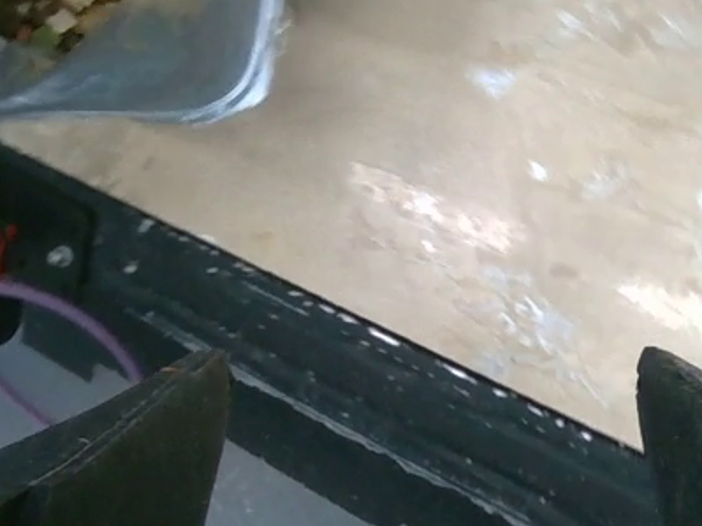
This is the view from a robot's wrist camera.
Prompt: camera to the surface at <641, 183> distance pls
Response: 32.6 centimetres.

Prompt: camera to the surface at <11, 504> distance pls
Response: 8.0 centimetres.

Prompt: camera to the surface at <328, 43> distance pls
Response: 39.1 centimetres.

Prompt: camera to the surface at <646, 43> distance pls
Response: 31.3 centimetres.

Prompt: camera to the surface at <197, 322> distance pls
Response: 47.0 centimetres.

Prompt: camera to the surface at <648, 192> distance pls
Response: 32.5 centimetres.

